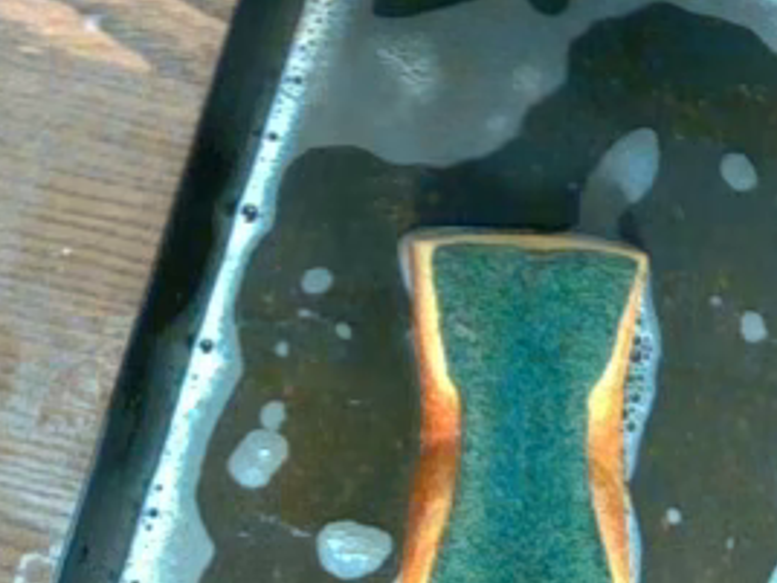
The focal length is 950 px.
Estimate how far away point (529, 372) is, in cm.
21.3
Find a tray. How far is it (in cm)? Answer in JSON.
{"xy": [604, 24], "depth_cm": 23.9}
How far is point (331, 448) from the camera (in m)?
0.24
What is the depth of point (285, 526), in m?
0.24
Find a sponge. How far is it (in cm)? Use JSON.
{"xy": [520, 546], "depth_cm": 21.4}
